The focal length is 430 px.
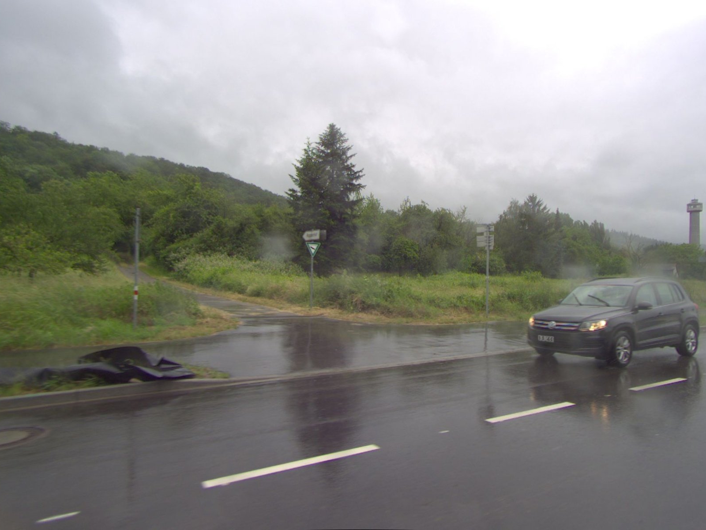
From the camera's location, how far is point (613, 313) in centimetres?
833

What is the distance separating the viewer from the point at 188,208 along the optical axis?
4612cm

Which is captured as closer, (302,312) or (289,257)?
(302,312)

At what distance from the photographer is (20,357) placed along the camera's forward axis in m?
8.52

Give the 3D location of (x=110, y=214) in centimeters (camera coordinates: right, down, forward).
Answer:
(-3240, -643, 5887)

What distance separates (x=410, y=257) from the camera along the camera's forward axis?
58603 mm

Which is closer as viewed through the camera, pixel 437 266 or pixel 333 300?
pixel 333 300

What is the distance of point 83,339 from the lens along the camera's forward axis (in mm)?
9033

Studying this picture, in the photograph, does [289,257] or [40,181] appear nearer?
[40,181]

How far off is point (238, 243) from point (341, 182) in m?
13.7

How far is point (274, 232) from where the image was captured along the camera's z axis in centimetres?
5607

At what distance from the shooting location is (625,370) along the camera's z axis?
8007 mm

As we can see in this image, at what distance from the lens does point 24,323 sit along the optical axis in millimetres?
8921

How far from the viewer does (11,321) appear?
8950 millimetres

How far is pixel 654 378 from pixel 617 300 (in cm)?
161

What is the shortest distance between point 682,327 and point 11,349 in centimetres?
1366

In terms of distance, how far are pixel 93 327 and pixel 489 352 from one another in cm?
863

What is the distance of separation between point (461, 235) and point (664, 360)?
231 feet

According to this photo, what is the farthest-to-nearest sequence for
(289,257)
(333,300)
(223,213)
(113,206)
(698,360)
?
(113,206)
(223,213)
(289,257)
(333,300)
(698,360)

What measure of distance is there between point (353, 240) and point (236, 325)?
1475 inches

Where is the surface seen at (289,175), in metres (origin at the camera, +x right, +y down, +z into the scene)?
(-6.79, -9.17, 46.44)

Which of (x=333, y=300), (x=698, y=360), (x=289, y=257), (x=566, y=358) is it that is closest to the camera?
(x=566, y=358)

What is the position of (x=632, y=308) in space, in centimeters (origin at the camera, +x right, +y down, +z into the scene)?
(553, 81, 843)
